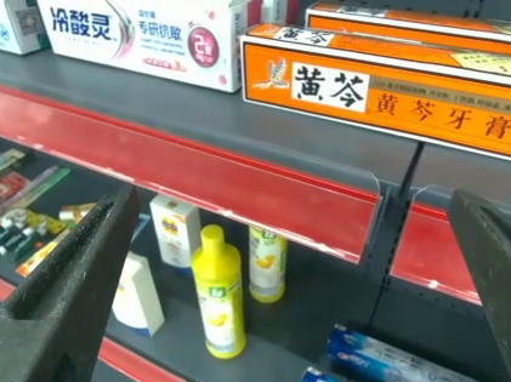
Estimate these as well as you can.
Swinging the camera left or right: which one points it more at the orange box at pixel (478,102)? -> right
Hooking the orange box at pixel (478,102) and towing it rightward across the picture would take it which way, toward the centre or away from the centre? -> away from the centre
